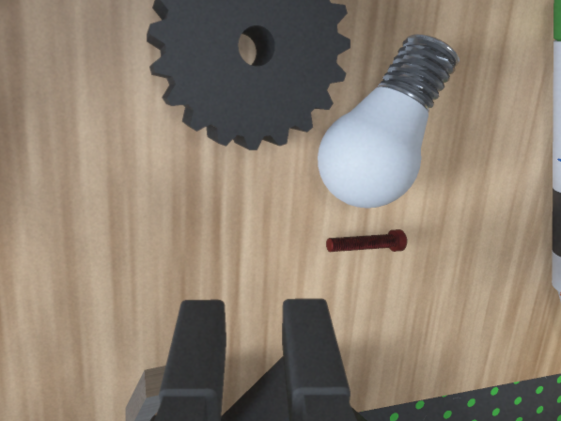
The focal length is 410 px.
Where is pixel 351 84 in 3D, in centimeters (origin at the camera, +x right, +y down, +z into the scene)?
(2.2, -4.0, 13.1)

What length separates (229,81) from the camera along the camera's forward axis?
4.01 inches

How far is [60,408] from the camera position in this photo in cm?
12.7

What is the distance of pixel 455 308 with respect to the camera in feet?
0.570

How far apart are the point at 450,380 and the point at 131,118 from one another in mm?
168

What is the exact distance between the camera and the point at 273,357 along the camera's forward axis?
15.0 cm

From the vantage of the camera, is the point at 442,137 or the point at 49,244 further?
the point at 442,137

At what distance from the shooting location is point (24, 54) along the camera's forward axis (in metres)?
0.099

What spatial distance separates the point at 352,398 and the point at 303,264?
0.066 m

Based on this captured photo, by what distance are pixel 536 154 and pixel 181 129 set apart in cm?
13.5

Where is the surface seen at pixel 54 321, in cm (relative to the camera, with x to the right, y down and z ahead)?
(-6.7, 3.3, 11.9)

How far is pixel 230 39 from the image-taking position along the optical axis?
9.9 centimetres

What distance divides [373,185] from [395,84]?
0.098ft

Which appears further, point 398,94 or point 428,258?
point 428,258

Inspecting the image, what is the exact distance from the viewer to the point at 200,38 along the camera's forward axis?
0.097 meters

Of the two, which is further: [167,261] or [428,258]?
[428,258]

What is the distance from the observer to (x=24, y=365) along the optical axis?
4.71 inches
